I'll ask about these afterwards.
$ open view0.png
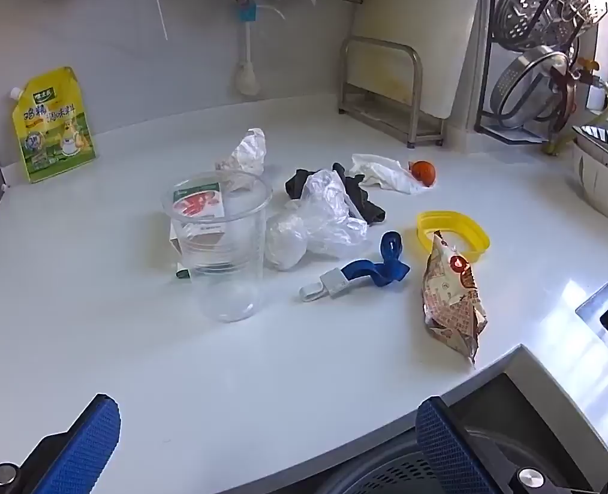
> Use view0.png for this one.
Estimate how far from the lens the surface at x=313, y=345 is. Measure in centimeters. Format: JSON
{"estimate_cm": 24.8}
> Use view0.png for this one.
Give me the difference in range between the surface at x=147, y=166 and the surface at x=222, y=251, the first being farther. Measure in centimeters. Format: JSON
{"estimate_cm": 28.7}
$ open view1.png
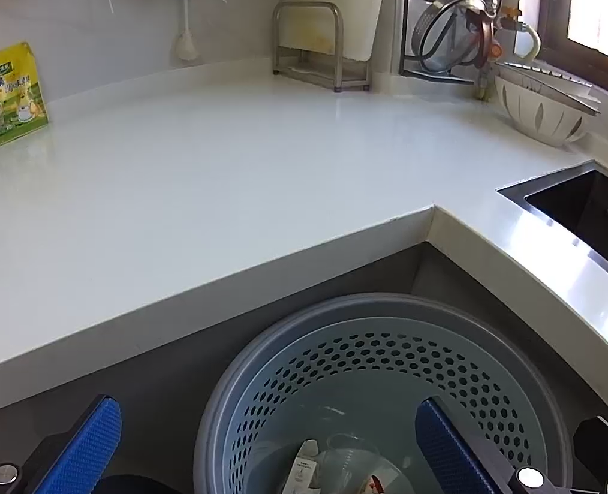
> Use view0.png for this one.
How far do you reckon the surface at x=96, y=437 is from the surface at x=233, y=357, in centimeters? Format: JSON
{"estimate_cm": 15.8}
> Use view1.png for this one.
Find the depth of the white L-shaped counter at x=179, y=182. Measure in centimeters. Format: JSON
{"estimate_cm": 30.8}
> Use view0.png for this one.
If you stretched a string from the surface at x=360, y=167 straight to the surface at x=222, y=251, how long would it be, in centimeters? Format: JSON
{"estimate_cm": 28.4}
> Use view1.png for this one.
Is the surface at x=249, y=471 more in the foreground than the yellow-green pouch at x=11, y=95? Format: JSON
{"estimate": true}
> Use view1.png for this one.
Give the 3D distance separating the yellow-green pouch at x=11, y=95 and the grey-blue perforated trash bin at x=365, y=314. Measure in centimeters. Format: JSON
{"estimate_cm": 67.5}
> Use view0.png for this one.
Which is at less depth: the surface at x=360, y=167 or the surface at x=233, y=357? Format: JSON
{"estimate": "surface at x=233, y=357"}
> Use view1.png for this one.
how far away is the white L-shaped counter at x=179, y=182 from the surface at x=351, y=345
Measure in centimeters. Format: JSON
{"estimate_cm": 20.9}
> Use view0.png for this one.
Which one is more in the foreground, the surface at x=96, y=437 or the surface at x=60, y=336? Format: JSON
{"estimate": "surface at x=96, y=437"}
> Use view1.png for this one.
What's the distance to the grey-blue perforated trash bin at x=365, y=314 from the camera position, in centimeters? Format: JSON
{"estimate_cm": 29.7}
